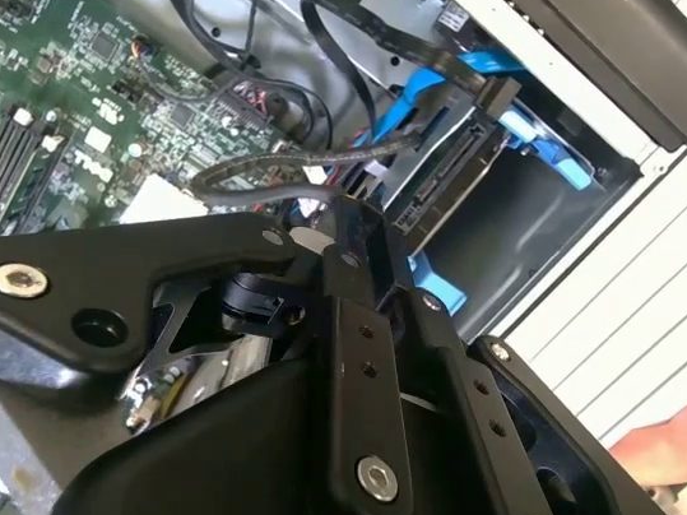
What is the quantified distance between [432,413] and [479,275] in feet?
0.57

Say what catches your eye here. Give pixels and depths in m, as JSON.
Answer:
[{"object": "caddy", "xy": [535, 129], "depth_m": 0.207}]

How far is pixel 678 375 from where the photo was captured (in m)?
0.43

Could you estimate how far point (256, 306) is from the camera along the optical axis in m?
0.11

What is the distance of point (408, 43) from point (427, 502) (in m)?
0.14

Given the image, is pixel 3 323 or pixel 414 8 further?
pixel 414 8

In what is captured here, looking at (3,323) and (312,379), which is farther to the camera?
(312,379)

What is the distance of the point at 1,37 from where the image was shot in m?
0.30

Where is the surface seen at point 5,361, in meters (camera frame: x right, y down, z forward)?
(-0.043, 0.013, 0.064)

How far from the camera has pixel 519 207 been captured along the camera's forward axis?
0.27 meters

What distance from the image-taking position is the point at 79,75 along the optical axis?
0.31 meters

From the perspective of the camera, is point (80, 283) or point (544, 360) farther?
point (544, 360)

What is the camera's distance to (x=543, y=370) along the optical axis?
0.43 metres

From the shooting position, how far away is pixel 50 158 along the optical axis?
319 mm

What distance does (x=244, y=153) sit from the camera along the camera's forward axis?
333 millimetres

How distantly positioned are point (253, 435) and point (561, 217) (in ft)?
0.66

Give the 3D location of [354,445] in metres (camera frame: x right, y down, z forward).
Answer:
(0.002, 0.026, 0.069)

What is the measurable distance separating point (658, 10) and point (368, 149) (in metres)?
0.12
